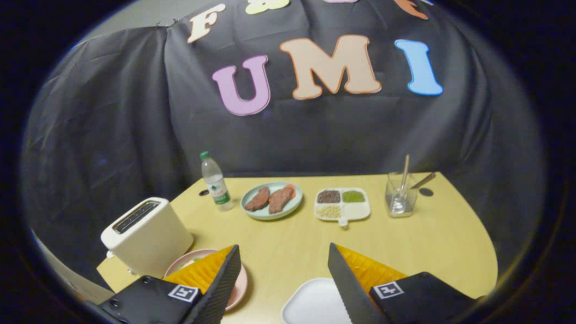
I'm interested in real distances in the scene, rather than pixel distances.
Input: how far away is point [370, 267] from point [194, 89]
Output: 962 millimetres or so.
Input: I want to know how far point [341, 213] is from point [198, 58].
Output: My estimate is 976 millimetres.
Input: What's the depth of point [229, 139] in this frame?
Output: 820 millimetres.
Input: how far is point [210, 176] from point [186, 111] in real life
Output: Best guess: 538 millimetres.
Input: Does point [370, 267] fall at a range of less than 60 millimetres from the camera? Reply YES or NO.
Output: NO
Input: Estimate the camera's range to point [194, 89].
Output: Estimated at 733 millimetres.
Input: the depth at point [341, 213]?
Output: It's about 456 millimetres away.
